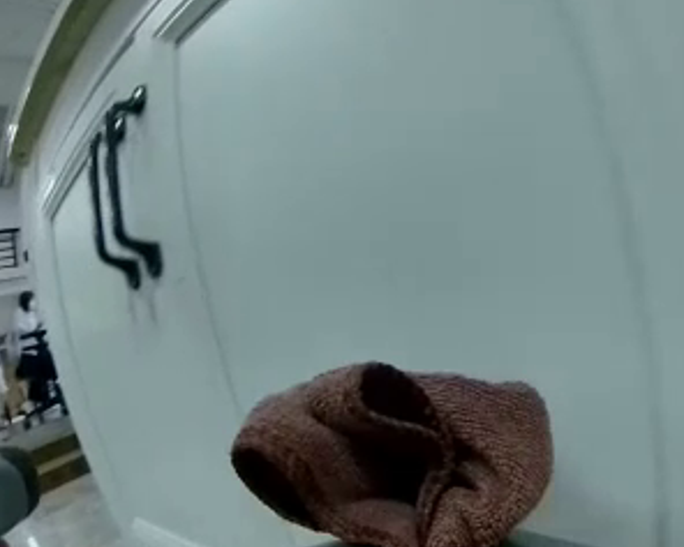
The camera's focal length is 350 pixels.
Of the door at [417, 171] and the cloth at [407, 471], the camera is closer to the cloth.
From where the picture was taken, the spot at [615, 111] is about 76 millimeters away.
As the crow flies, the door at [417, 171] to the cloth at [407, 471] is 92 millimeters.
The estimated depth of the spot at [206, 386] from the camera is 192 millimeters.
